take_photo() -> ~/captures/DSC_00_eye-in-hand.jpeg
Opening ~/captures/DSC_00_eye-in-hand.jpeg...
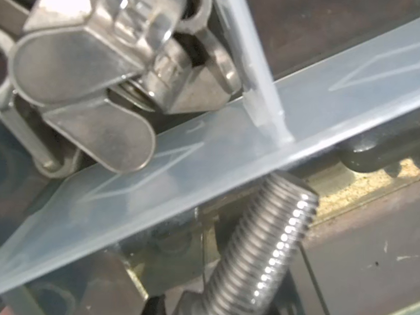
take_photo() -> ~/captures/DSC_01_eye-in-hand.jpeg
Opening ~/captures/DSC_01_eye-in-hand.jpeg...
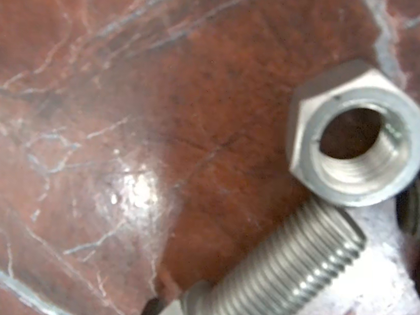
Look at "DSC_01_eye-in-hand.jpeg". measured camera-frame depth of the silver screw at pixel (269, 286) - 3.0 in.
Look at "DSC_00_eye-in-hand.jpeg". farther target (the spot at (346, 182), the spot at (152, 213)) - The spot at (346, 182).
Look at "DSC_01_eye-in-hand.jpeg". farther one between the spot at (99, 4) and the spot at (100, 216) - The spot at (100, 216).
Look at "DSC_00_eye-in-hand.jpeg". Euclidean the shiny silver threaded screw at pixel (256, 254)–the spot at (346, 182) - 2.6 in.
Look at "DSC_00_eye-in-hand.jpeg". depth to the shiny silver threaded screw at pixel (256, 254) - 3.3 in.
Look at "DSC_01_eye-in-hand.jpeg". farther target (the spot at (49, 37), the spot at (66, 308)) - The spot at (66, 308).
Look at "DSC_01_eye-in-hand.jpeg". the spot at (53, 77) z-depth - 3.0 in.
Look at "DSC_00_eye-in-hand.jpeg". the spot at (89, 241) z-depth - 2.9 in.
